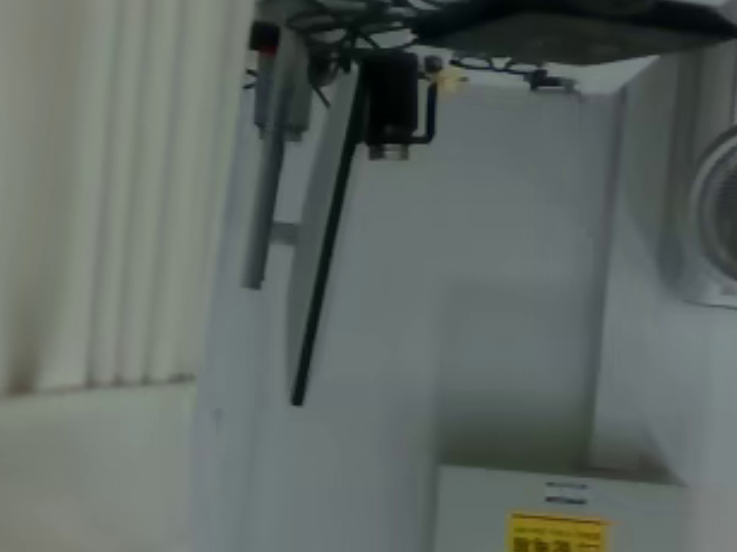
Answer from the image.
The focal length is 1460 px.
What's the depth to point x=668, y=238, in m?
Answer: I'd say 2.914 m.
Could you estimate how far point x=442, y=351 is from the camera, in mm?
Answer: Roughly 2960 mm.
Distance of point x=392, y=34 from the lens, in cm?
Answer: I'd estimate 190.9 cm.
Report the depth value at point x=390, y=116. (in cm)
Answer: About 219.9 cm from the camera.
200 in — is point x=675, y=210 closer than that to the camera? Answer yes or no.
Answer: yes
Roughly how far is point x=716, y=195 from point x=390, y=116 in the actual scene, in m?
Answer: They're about 0.658 m apart.
